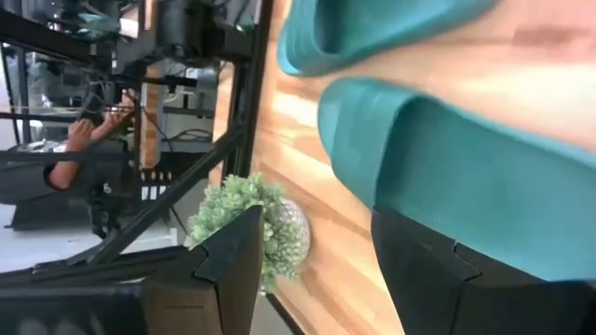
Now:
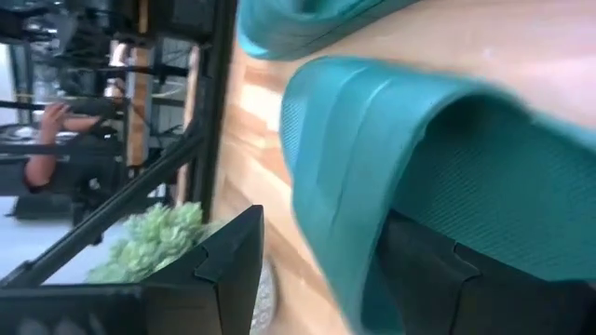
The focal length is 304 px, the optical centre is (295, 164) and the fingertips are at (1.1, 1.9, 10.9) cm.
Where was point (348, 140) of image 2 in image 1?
[365, 125]
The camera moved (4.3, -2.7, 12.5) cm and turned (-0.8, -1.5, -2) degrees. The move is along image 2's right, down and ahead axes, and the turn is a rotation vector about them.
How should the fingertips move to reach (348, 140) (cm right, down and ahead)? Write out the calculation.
In image 1: (365, 125)
Lens distortion: small
With the camera's turn undone = (365, 125) rotated by (0.8, 1.5, 2) degrees = (375, 123)
Shift in x = 375 - 348 = 27 px
Pixels from centre = 375 - 295 = 80 px
Depth = (focal length * move right - pixels from centre * move ahead) / shift = (304 * 4.3 - 80 * 12.5) / 27 = (1307.2 - 1000) / 27 = 307.2 / 27 = 11.4 cm
Right of the camera = (x - centre x) * depth / focal length = (348 - 295) * 11.4 / 304 = 2.0 cm
Down from the camera = (y - centre y) * depth / focal length = (140 - 164) * 11.4 / 304 = -0.9 cm
Offset = (right, down, depth) - fingertips = (2.0, -0.9, 11.4) - (1.1, 1.9, 10.9) = (0.9, -2.8, 0.5) cm
If I closed now, would that point be between the fingertips? no
